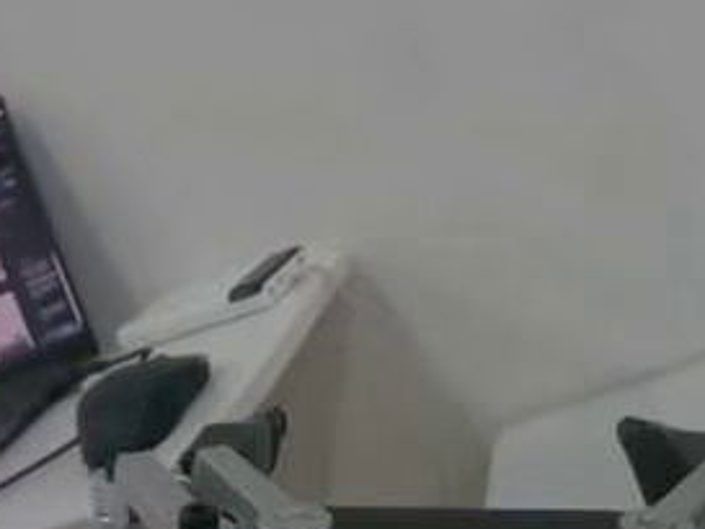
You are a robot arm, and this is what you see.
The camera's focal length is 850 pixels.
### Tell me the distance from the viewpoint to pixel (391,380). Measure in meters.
0.783 m

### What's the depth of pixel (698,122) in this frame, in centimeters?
63.5 cm

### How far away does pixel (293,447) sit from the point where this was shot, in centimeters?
83.7 cm

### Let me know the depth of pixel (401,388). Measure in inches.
30.8 in

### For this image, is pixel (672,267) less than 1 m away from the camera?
yes

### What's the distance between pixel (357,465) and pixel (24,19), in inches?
19.9 in

